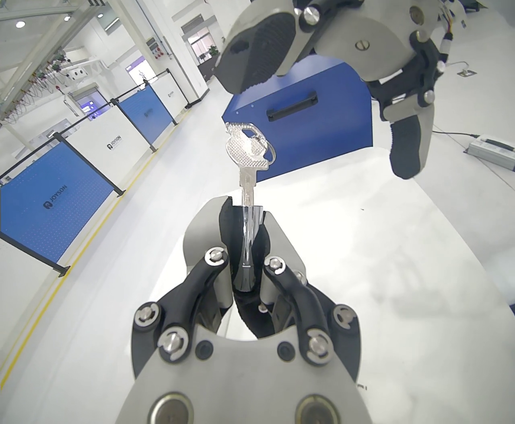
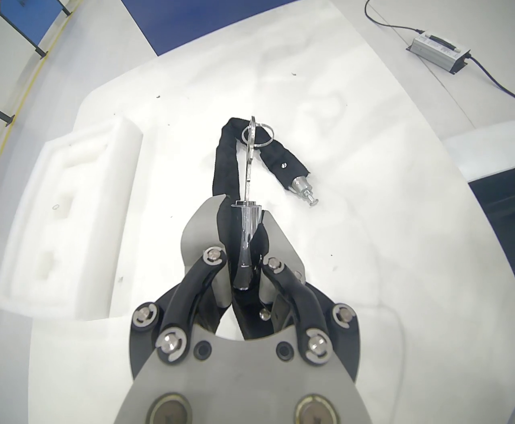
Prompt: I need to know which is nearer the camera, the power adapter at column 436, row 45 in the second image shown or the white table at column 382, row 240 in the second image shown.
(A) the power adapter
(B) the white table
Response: (B) the white table

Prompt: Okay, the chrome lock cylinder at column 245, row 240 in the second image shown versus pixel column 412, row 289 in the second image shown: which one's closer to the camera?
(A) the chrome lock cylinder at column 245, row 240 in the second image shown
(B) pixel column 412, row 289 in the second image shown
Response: (A) the chrome lock cylinder at column 245, row 240 in the second image shown

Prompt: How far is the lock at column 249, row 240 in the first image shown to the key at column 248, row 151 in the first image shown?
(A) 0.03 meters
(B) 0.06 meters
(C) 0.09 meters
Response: (B) 0.06 meters

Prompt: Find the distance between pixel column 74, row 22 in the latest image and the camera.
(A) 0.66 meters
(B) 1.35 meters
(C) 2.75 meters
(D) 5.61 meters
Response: (C) 2.75 meters

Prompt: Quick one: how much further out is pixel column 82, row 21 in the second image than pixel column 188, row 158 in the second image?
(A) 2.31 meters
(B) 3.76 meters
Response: (A) 2.31 meters

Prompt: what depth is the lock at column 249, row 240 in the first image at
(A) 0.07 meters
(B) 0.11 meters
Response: (B) 0.11 meters

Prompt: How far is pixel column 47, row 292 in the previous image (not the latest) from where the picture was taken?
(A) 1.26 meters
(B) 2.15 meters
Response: (B) 2.15 meters

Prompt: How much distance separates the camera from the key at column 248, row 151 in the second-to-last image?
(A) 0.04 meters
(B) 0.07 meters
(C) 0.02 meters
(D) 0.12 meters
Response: (D) 0.12 meters

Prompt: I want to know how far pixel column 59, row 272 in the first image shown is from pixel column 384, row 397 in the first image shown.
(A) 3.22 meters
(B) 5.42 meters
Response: (A) 3.22 meters

